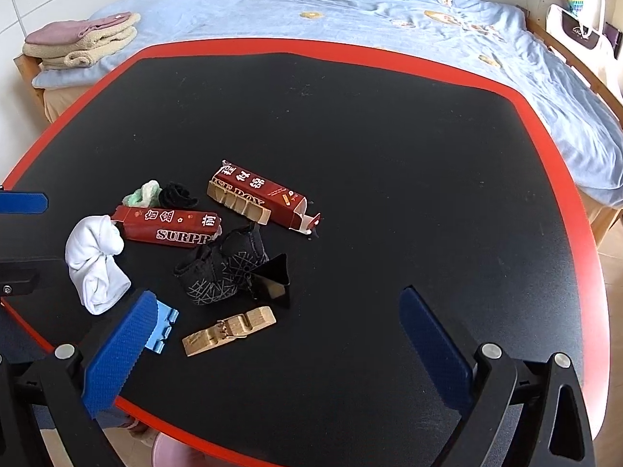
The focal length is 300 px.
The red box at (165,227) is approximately 3 cm in width.
